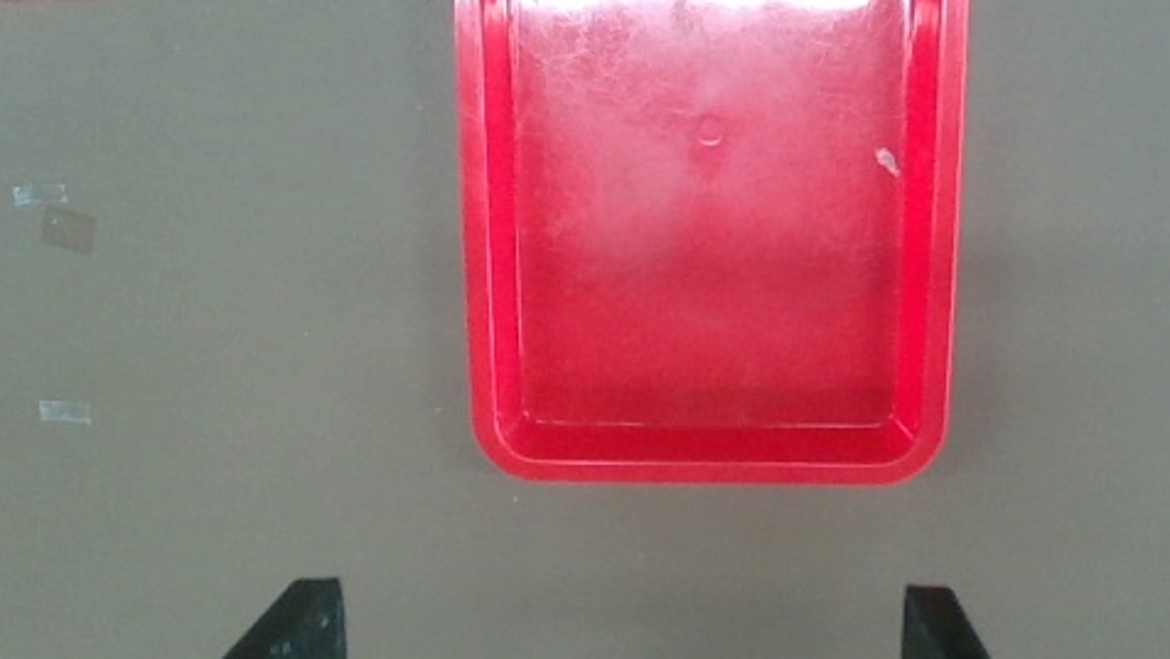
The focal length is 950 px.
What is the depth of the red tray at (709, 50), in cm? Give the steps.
Actual size ≈ 26.2 cm
Edge pixels: (463, 172), (957, 172)
Size in pixels = 957 − 463 = 494 px
Depth = focal length × actual size / size in pixels = 950 × 26.2 / 494 = 50.4 cm
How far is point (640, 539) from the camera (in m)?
0.575
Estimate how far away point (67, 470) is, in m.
0.579
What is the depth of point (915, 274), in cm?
52.4
